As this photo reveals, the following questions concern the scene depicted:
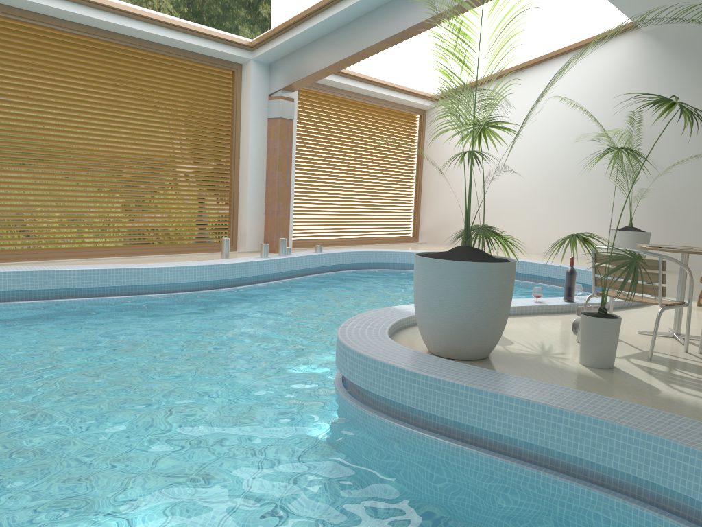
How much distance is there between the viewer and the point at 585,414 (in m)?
2.74

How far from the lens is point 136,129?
871 centimetres

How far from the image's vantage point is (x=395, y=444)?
314cm

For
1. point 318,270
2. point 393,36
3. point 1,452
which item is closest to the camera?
point 1,452

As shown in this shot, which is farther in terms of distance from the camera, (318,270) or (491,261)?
(318,270)

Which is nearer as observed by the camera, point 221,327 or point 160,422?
point 160,422

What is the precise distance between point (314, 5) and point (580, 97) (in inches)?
228

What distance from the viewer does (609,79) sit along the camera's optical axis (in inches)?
441

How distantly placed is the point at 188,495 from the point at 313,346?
261 cm

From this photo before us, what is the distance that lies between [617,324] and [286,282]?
5467 millimetres

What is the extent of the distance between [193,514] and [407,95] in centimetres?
1152

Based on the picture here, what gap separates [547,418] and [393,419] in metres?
0.93

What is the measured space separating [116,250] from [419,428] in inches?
249

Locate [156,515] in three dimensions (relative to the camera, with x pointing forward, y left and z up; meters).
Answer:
(2.35, 0.75, -0.98)

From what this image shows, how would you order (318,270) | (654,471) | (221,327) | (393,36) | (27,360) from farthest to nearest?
(318,270) → (393,36) → (221,327) → (27,360) → (654,471)

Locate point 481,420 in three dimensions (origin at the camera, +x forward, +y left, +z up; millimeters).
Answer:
(3061, -658, -792)

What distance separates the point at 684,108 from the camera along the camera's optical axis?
365 centimetres

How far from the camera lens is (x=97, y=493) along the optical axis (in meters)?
2.50

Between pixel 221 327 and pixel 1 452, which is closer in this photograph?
pixel 1 452

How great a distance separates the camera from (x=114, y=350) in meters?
4.64

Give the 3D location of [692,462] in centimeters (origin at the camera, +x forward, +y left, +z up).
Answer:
(242, -136, -79)

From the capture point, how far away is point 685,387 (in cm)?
352

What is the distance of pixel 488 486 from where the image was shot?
8.97ft
